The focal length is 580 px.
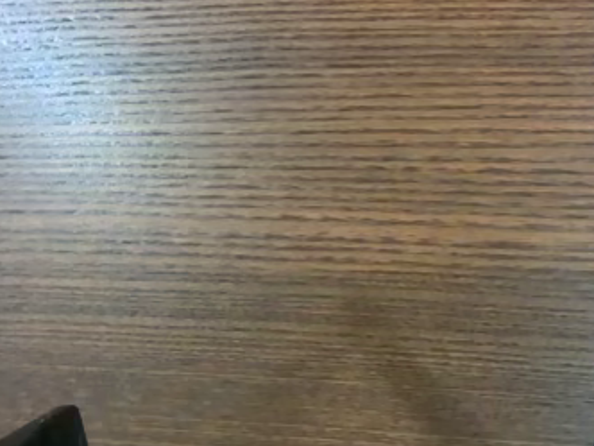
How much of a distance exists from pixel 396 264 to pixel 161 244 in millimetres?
66

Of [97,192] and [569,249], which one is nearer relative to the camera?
[569,249]

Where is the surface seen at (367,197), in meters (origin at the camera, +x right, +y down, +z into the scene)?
(0.019, -0.007, 0.153)

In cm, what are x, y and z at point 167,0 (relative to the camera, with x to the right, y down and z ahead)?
(-3.3, -5.8, 15.5)

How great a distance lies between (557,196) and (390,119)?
0.154 ft

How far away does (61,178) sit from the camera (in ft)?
0.557

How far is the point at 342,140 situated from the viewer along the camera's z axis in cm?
15.2

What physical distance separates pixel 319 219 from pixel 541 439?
8.7cm

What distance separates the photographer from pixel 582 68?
13.7 cm

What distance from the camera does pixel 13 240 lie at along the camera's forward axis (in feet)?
0.578

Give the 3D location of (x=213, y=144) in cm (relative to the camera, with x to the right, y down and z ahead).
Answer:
(-2.2, -2.1, 15.9)

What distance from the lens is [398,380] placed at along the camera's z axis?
0.524 feet

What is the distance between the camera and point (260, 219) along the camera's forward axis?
0.160m

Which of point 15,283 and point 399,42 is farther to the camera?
point 15,283

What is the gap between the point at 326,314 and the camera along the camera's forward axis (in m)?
0.161

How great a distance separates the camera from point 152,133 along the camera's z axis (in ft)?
0.532

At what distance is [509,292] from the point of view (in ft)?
0.490

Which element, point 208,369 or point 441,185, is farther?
point 208,369

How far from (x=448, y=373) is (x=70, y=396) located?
0.113 metres

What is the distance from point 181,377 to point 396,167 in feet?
0.285
